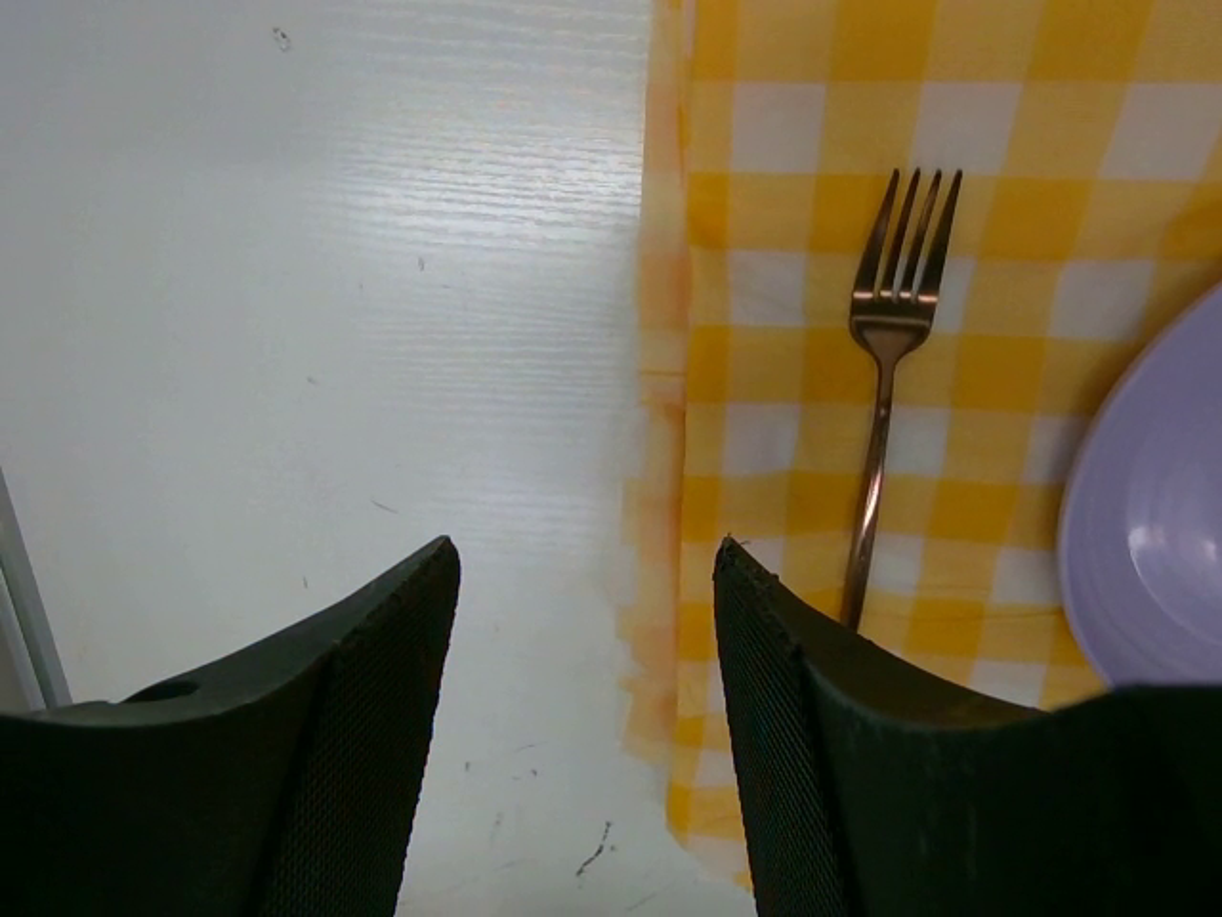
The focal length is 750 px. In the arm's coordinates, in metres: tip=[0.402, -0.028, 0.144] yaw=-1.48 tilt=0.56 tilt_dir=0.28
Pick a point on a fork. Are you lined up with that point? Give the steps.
Fork: at (881, 402)
Going straight down, the gripper lands at: (636, 400)
Offset right in the image ≈ 0.083 m
Offset up in the image ≈ 0.005 m
Image right, in the arm's axes = (cos(yaw), sin(yaw)) = (cos(-1.48), sin(-1.48)) = (0.091, -0.996)
Image up, in the arm's axes = (-sin(yaw), cos(yaw)) = (0.996, 0.091)
Move = offset right × image right + offset up × image up = 0.083 × (0.091, -0.996) + 0.005 × (0.996, 0.091) = (0.013, -0.082) m
New position = tip + move = (0.402, -0.028) + (0.013, -0.082) = (0.415, -0.110) m
Length of the move = √(0.013² + (-0.082)²) = 0.083 m
Lined up (within 0.02 m)? 0.083 ≥ 0.02, so no
